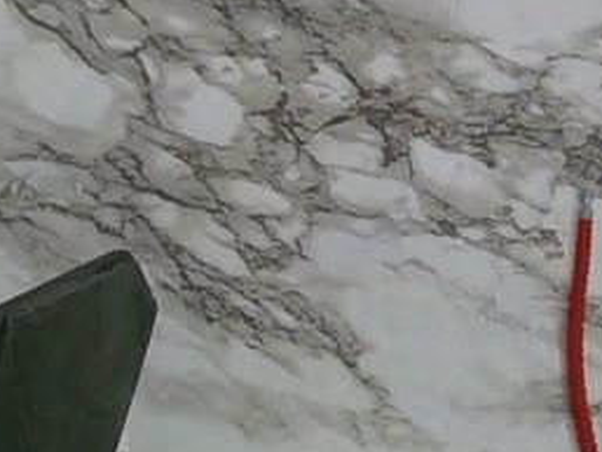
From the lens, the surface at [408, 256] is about 313mm away.
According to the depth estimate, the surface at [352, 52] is 332mm from the camera.
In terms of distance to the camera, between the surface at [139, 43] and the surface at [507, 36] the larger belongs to the surface at [507, 36].
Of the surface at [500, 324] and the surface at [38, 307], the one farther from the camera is the surface at [500, 324].
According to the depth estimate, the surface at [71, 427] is 128mm from the camera.
